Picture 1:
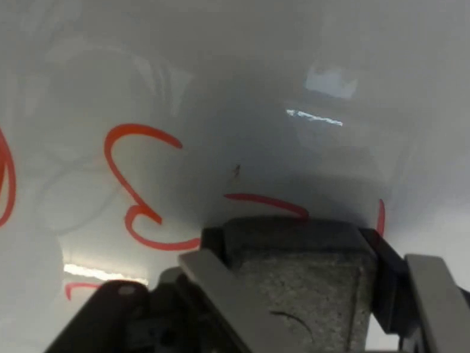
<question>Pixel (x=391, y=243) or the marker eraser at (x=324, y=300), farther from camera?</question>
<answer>pixel (x=391, y=243)</answer>
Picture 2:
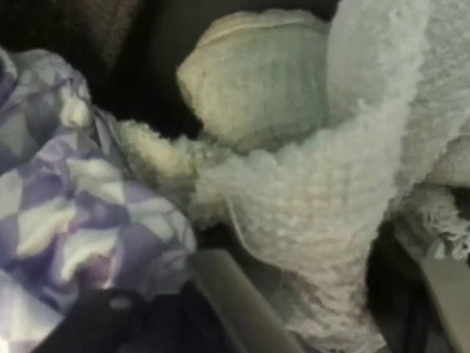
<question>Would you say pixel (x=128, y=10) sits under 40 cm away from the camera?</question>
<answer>yes</answer>
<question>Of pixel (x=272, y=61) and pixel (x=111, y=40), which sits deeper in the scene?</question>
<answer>pixel (x=111, y=40)</answer>
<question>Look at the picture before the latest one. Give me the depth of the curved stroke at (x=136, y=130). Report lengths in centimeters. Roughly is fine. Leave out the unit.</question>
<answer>15</answer>
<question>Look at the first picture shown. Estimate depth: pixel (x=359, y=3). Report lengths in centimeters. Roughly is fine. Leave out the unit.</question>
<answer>14</answer>
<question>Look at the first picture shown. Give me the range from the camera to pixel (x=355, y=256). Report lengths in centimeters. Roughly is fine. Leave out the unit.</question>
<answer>13</answer>
